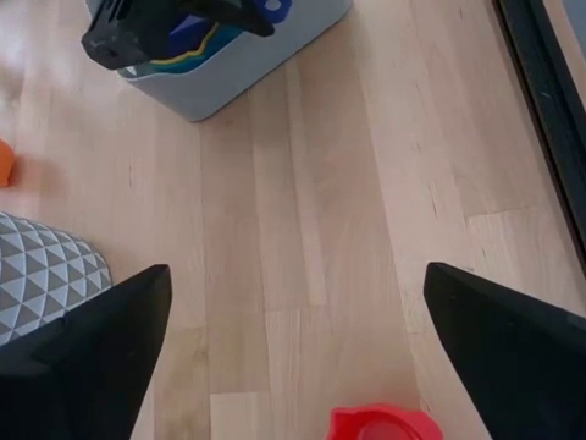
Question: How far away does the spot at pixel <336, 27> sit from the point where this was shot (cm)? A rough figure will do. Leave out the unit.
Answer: 33

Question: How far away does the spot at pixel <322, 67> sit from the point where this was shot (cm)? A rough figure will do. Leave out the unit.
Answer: 32

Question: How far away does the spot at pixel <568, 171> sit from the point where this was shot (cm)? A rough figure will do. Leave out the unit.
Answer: 24

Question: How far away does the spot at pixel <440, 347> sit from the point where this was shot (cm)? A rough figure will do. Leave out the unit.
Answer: 25

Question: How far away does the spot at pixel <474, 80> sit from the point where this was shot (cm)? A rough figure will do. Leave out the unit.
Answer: 28

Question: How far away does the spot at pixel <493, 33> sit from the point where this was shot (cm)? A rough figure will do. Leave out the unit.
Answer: 29

